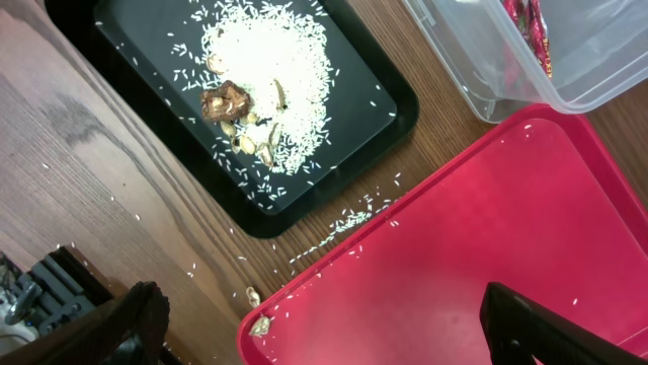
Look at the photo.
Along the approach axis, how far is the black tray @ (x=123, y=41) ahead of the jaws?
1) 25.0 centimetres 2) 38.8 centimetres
1)

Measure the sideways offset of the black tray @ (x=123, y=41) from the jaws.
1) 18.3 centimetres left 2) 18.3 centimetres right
1)

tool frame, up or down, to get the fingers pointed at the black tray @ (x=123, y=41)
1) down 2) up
2)

